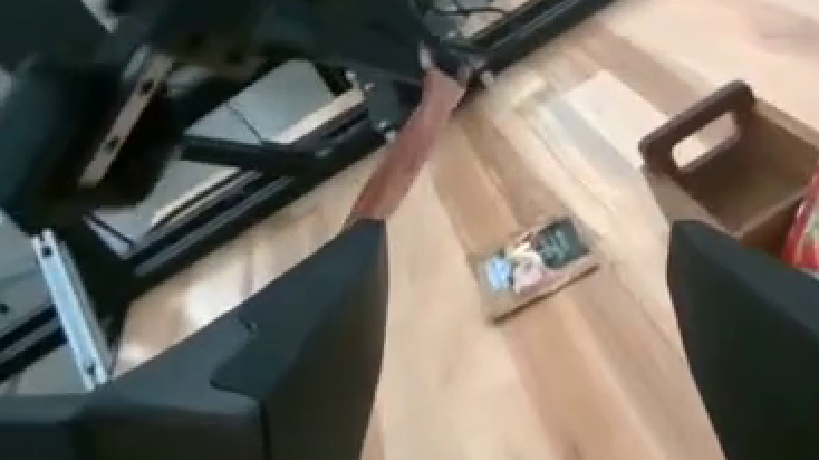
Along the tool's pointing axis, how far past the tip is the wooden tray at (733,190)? 278 mm
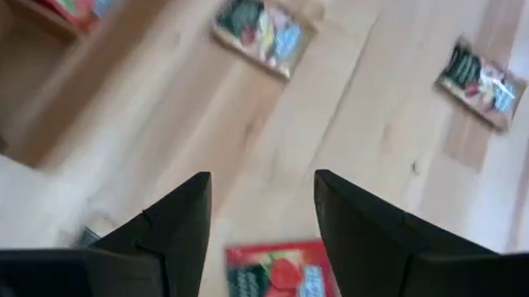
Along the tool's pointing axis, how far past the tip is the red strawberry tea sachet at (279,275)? 79 mm
